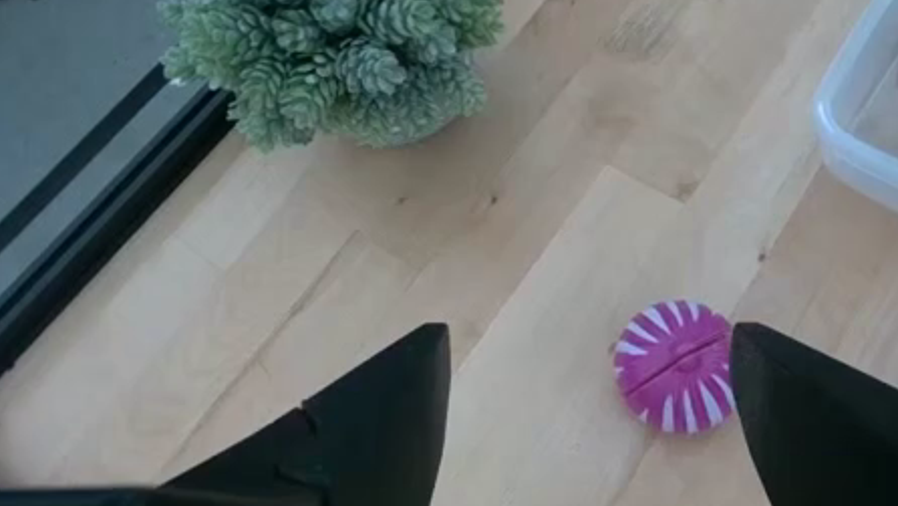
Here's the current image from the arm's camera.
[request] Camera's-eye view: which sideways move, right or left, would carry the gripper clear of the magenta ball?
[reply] left
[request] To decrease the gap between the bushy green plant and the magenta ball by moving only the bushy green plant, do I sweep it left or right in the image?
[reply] right
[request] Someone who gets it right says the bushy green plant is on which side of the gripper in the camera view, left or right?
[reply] left
